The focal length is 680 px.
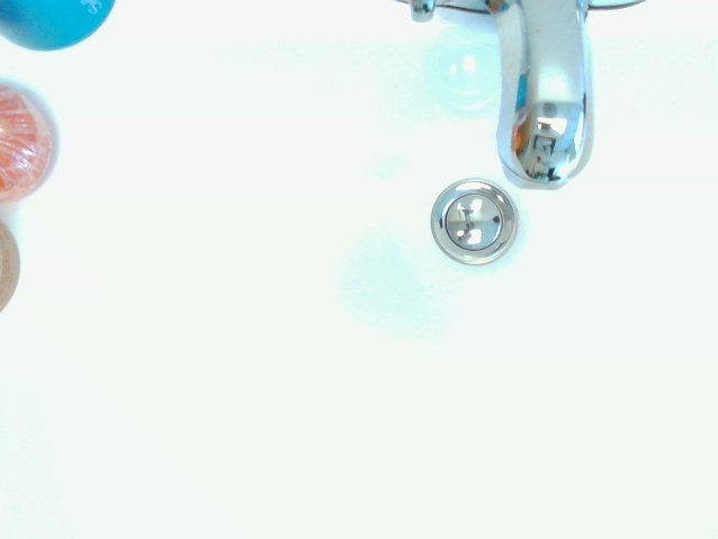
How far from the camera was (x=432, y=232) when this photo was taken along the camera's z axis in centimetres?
53.7

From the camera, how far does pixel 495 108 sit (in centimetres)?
54.4

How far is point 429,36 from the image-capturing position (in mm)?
548

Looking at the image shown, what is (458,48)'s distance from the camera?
546mm

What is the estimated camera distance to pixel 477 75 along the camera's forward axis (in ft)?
1.787

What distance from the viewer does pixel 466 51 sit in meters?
0.546

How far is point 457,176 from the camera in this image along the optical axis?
541mm

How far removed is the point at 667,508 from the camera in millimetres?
514
